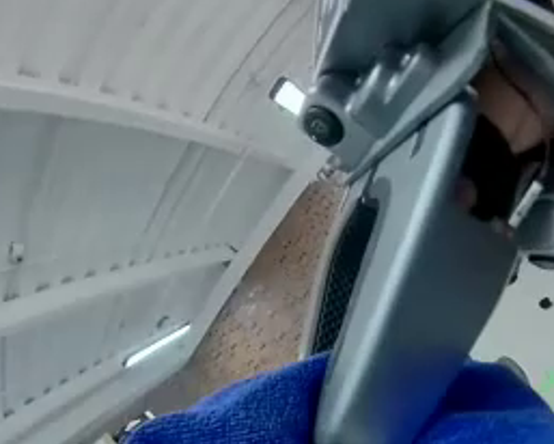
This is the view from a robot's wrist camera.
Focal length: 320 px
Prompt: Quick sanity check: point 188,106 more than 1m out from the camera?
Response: Yes

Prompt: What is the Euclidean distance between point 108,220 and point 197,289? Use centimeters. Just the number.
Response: 243.8

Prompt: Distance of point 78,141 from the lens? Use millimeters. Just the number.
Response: 1978

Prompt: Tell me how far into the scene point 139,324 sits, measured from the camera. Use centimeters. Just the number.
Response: 395.2

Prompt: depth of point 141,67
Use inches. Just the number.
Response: 78.8

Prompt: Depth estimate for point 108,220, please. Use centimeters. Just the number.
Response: 259.6

